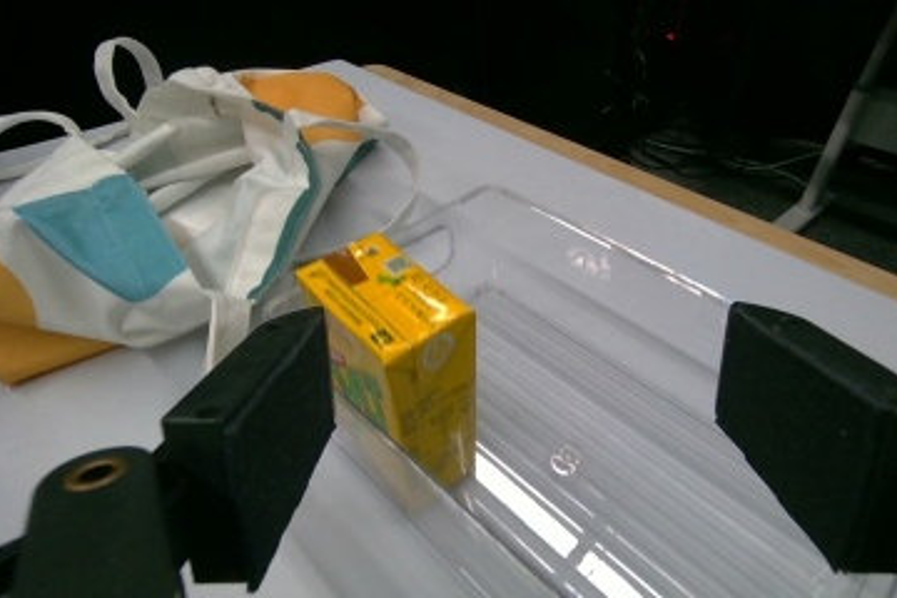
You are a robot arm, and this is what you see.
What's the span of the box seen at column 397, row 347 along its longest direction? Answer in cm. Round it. Maybe 9 centimetres.
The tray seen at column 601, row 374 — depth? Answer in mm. Depth: 323 millimetres.
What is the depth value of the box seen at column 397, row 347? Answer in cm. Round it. 18 centimetres from the camera.
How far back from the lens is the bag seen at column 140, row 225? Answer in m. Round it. Around 0.29 metres.
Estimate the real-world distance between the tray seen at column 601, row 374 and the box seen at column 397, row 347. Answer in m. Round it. Around 0.17 metres.
